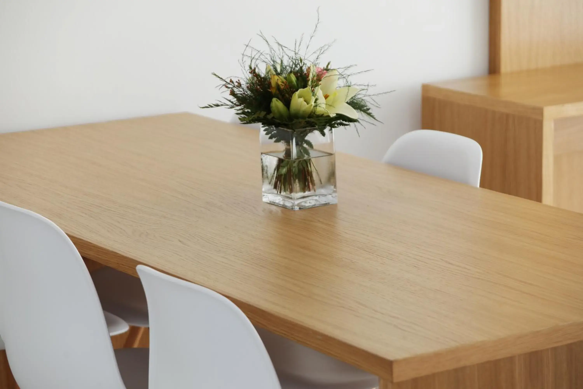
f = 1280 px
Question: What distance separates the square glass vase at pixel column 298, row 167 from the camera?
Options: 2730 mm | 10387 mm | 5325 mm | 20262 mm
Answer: 2730 mm

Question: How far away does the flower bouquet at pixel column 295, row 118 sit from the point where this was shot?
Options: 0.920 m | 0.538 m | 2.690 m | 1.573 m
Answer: 2.690 m

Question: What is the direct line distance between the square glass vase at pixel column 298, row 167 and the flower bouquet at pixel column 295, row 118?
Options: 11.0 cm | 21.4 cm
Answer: 11.0 cm

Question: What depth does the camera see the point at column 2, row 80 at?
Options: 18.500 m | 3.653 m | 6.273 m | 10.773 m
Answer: 3.653 m

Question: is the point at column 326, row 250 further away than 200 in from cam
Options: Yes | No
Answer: No

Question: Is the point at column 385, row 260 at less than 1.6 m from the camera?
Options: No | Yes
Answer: No

